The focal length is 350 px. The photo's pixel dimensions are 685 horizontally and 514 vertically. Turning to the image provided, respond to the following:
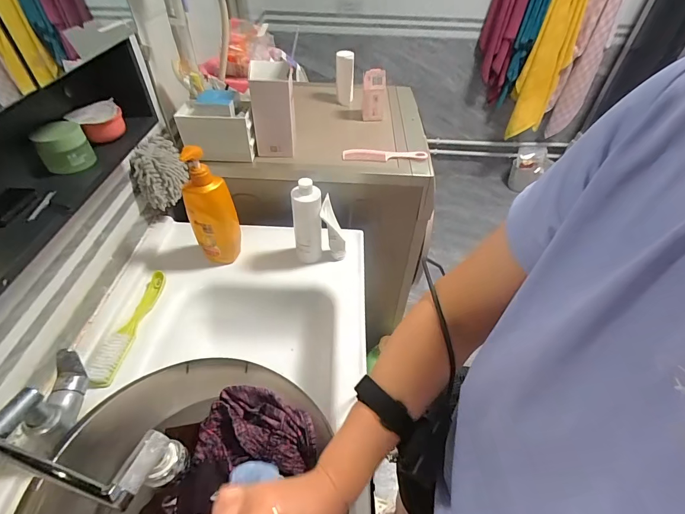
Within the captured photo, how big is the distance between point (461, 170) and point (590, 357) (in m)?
2.353

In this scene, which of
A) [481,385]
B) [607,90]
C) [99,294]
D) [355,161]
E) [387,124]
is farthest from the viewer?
[607,90]

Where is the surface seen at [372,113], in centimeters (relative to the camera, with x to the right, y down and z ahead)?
(8.8, -42.0, 101.7)

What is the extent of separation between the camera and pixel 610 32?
185.0 centimetres

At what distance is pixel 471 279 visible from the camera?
326mm

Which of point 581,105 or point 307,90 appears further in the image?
point 581,105

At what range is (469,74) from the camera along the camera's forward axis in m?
1.952

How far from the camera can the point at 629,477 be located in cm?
18.1

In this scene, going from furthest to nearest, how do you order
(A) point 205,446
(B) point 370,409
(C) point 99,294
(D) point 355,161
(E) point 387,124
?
(E) point 387,124 → (D) point 355,161 → (C) point 99,294 → (A) point 205,446 → (B) point 370,409

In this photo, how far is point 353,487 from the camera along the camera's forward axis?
321mm

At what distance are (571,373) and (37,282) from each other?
27.12 inches

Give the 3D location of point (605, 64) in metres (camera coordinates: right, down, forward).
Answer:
(1.491, -1.088, 1.960)

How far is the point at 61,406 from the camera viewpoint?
0.466 meters

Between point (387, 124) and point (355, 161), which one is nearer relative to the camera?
point (355, 161)

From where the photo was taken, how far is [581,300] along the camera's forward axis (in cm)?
22.1

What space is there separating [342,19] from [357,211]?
3.992ft

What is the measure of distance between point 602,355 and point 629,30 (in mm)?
2507

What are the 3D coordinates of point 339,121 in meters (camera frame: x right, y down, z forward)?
(-0.008, -0.408, 1.038)

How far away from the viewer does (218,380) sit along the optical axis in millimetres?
569

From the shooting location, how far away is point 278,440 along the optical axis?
1.699 ft

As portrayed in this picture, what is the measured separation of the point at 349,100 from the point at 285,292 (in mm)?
672

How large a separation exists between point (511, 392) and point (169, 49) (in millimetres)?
1082

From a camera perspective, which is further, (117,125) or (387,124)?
(387,124)
